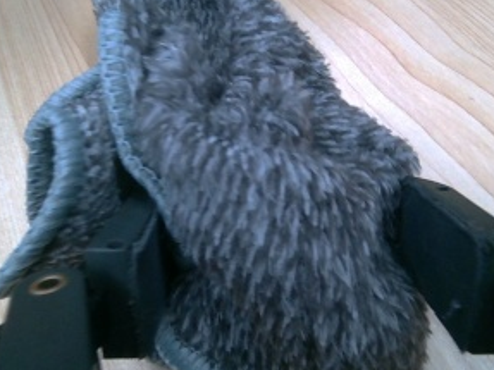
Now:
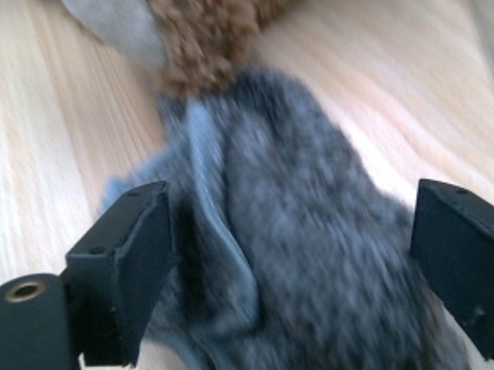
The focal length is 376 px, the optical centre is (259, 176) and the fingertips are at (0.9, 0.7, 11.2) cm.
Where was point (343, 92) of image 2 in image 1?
[318, 5]
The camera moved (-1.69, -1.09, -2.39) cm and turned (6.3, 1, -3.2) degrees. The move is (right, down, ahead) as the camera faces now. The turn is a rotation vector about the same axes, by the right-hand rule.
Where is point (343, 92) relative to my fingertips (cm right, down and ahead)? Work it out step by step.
Same point in image 1: (318, 5)
Lens distortion: small
Corrected for the turn = (318, 5) rotated by (-6.3, -1, 3.2) degrees = (317, 56)
Shift in y = 56 - 92 = -36 px
Pixels from centre = 56 - 176 = -120 px
Depth = (focal length × move down - pixels from centre × move ahead) / shift = (376 × (-1.09) - (-120) × (-2.39)) / (-36) = (-409.84 - 286.8) / (-36) = -696.64 / (-36) = 19.4 cm
Right of the camera = (x - centre x) × depth / focal length = (343 - 259) × 19.4 / 376 = 4.3 cm
Down from the camera = (y - centre y) × depth / focal length = (92 - 176) × 19.4 / 376 = -4.3 cm
Offset = (right, down, depth) - fingertips = (4.3, -4.3, 19.4) - (0.9, 0.7, 11.2) = (3.4, -5.0, 8.2) cm
Between the fingers? no
